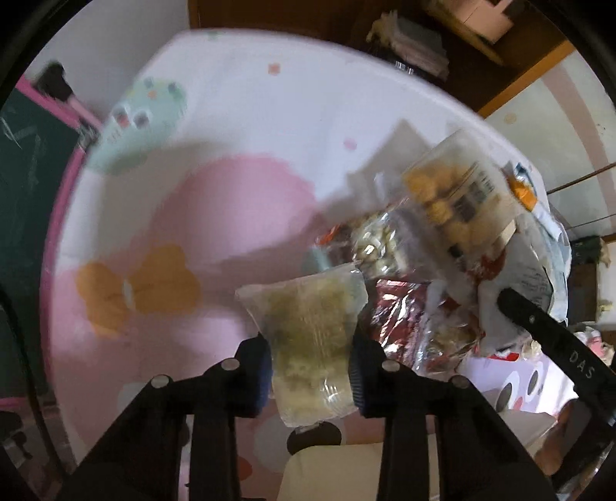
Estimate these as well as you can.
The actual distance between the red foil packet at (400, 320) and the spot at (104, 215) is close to 7.8 inches.
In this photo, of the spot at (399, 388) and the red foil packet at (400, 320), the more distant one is the red foil packet at (400, 320).
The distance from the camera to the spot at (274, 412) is 4.7 inches.
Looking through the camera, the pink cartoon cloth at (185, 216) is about 5.0 inches away.
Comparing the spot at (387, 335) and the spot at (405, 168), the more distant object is the spot at (405, 168).
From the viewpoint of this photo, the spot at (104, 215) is 4.6 inches away.
